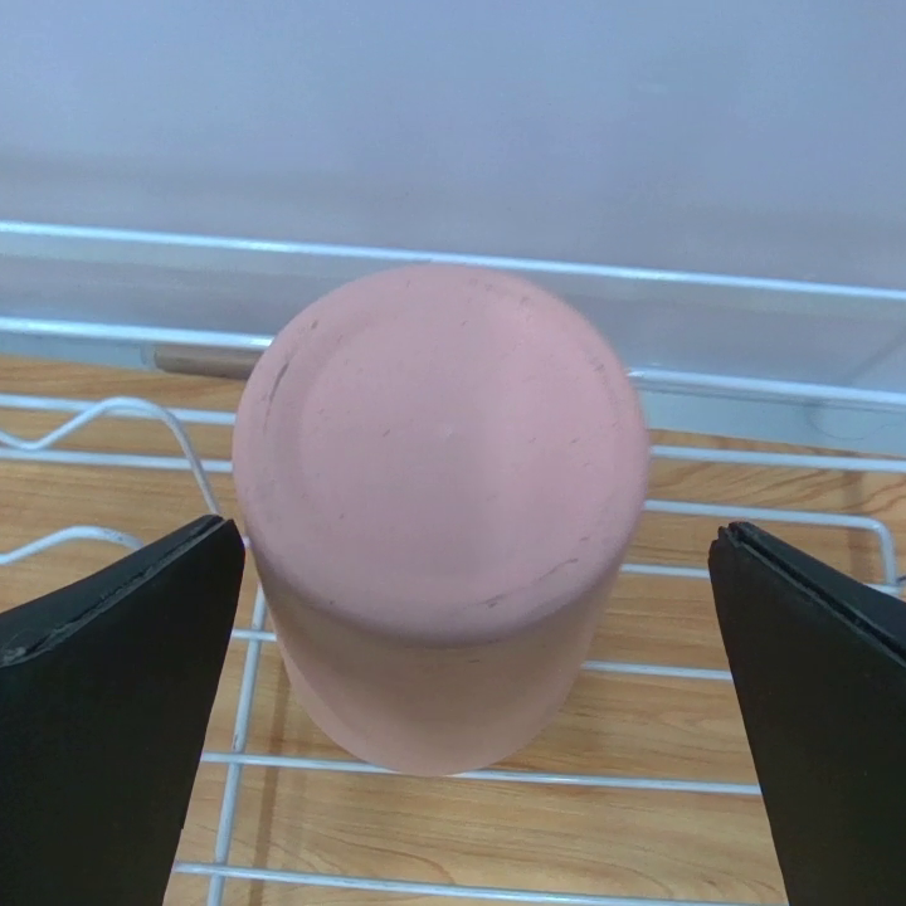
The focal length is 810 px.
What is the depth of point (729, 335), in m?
0.268
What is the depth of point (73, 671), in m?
0.091
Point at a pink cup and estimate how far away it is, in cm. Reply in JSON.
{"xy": [443, 436], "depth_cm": 11.6}
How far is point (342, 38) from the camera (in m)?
0.177
